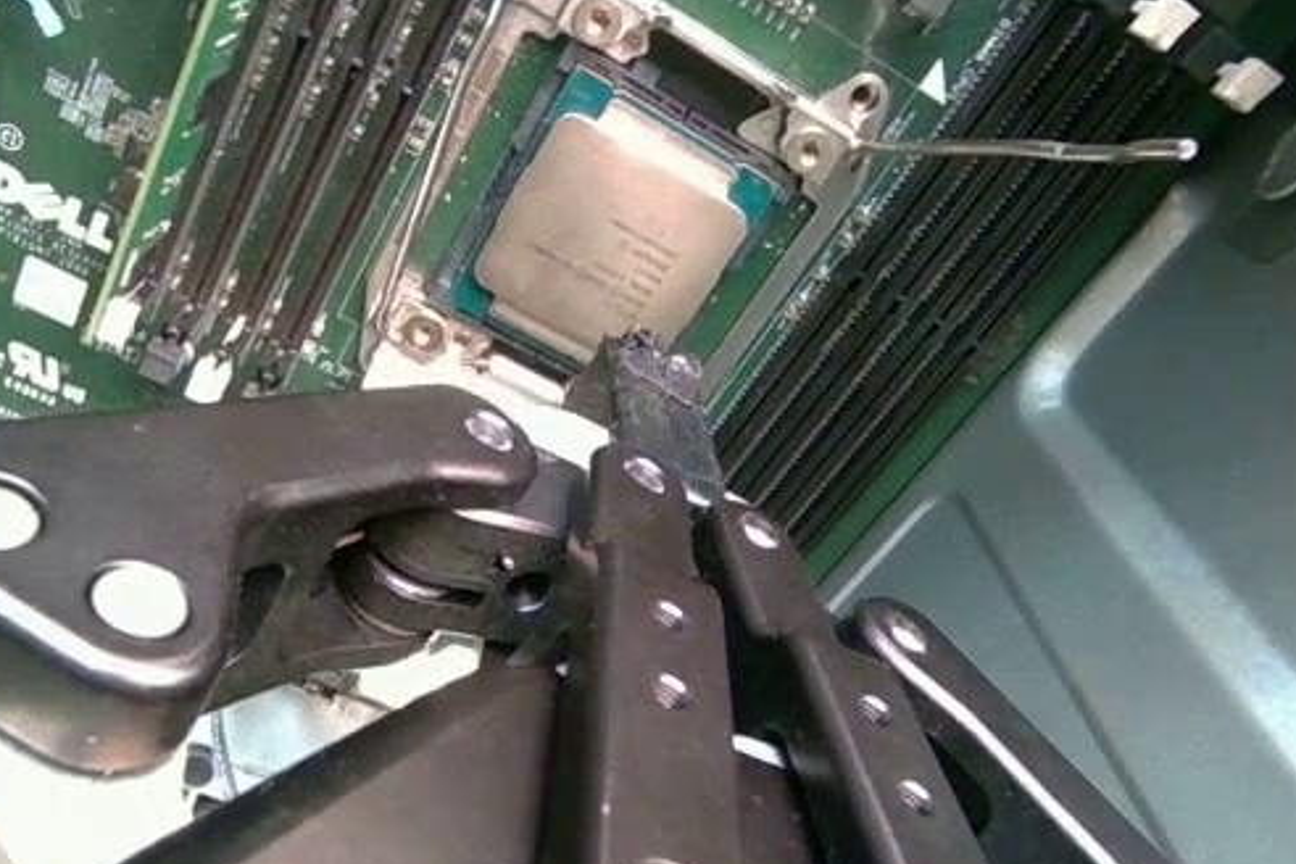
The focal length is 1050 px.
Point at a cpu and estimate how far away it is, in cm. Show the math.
Location: (609, 243)
Opposite edges: (552, 347), (682, 124)
Size in pixels = √((682 - 552)² + (347 - 124)²) = 258 px
Real size ≈ 5.0 cm
Depth = focal length × real size / size in pixels = 1050 × 5.0 / 258 = 20.3 cm
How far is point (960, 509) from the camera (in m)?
0.22
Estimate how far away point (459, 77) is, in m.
0.19
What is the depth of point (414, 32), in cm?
18.8
